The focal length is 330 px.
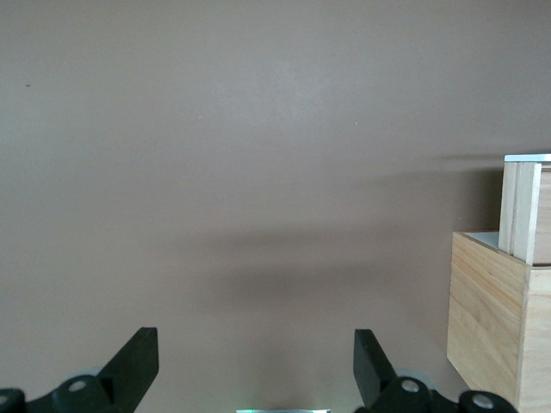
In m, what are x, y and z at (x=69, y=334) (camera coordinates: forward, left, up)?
(0.639, 0.404, -0.240)

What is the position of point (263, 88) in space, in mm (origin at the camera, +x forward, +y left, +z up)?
(560, 26, 205)

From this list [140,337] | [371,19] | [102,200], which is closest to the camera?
[140,337]

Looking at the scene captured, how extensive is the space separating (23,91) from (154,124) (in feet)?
0.75

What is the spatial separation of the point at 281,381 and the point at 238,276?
0.756 ft

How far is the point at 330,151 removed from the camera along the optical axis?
1.895 ft

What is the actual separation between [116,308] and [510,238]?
0.67m

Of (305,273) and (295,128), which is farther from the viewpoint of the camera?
(305,273)

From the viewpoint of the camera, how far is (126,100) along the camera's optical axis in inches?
22.32

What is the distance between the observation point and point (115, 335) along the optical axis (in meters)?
0.64

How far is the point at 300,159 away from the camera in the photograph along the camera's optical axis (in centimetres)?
58.1

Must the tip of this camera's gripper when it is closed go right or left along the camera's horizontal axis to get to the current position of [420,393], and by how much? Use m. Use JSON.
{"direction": "right", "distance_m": 0.053}

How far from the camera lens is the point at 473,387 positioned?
0.54 m

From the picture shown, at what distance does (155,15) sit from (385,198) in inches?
19.48

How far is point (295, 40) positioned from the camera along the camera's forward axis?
0.55 metres

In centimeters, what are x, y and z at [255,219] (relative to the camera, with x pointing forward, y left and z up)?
(59.9, 4.1, -1.7)

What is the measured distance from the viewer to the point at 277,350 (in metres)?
0.64

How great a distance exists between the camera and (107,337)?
64.0 centimetres

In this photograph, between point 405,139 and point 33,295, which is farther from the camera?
point 33,295

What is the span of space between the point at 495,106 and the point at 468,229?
8.47 inches

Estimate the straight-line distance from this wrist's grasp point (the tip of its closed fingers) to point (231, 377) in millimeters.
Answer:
559

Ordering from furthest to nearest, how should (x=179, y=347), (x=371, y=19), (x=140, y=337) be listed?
1. (x=179, y=347)
2. (x=371, y=19)
3. (x=140, y=337)

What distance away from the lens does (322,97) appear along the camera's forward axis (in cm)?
56.1

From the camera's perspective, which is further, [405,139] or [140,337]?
[405,139]

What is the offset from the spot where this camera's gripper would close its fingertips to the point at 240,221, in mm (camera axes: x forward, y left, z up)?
(435, 57, 42)

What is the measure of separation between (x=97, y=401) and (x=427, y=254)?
606 mm

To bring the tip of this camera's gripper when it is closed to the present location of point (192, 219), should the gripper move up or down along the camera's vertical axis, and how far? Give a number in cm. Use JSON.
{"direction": "up", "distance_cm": 4.5}
